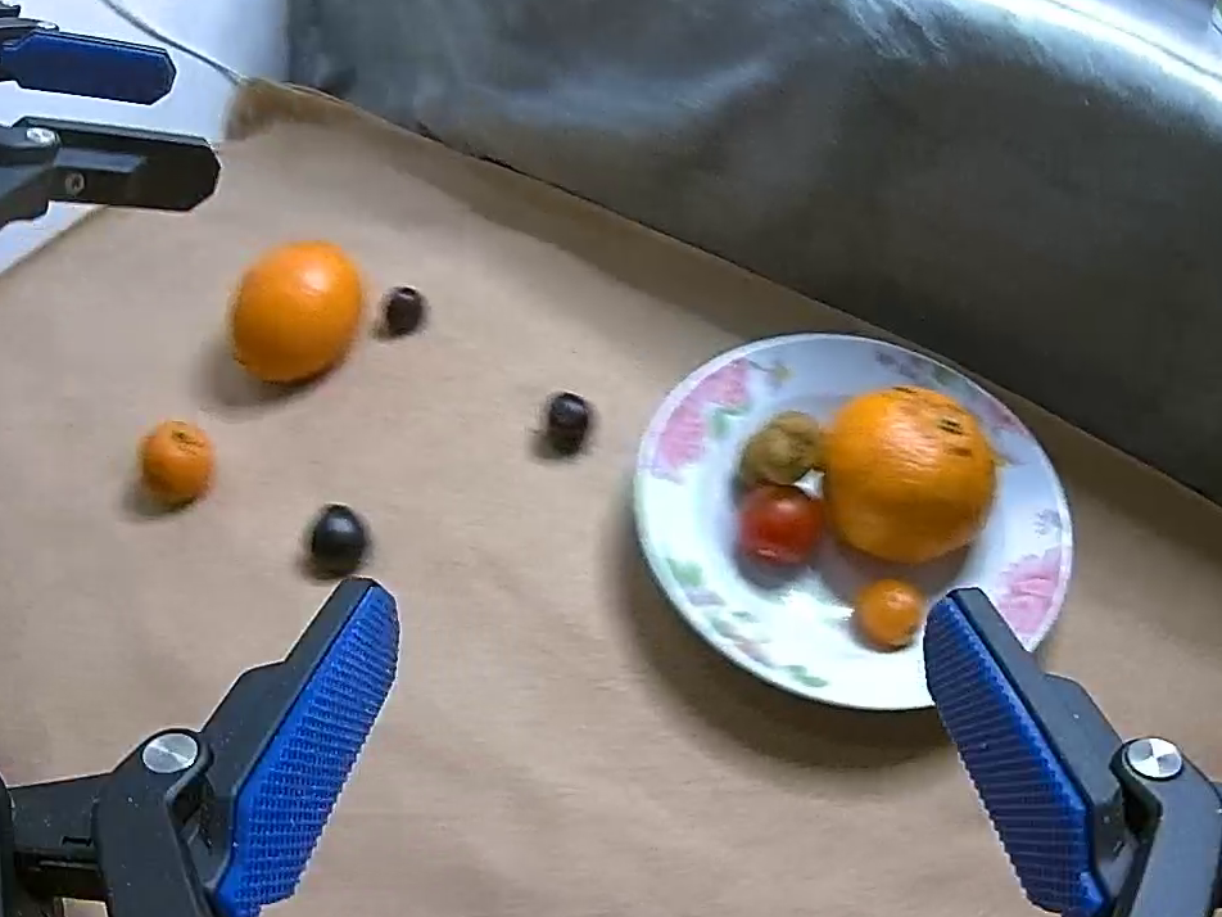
Query: If a report wrongly lists one of the small red tomato at column 781, row 520 or the large orange at column 909, row 456 as the larger, which one does it list?
Options: the large orange | the small red tomato
Result: the small red tomato
Query: If a camera held a short fixed distance away must tile images to capture a whole object, which of the small red tomato at column 781, row 520 or the large orange at column 909, row 456 would need more tiles?
Options: the small red tomato | the large orange
Result: the large orange
